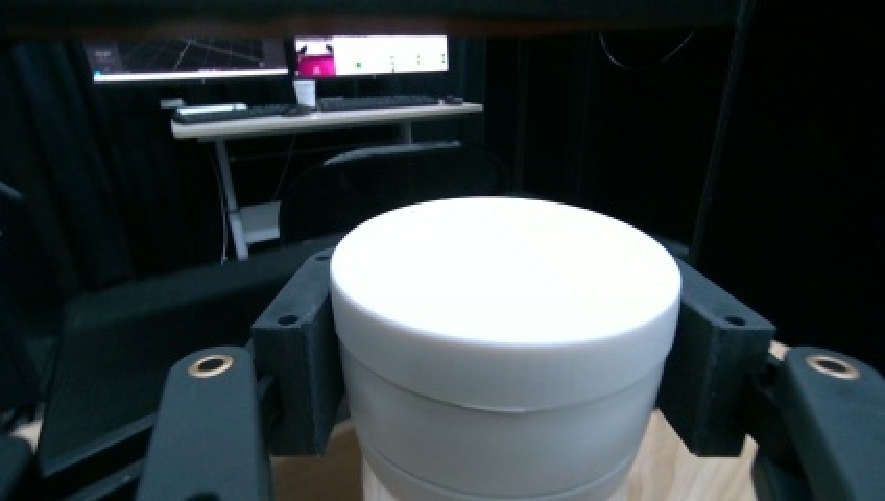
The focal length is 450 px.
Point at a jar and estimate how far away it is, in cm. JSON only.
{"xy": [501, 335], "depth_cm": 5.7}
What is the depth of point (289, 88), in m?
1.751
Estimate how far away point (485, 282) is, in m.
0.069
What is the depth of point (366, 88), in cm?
179.8
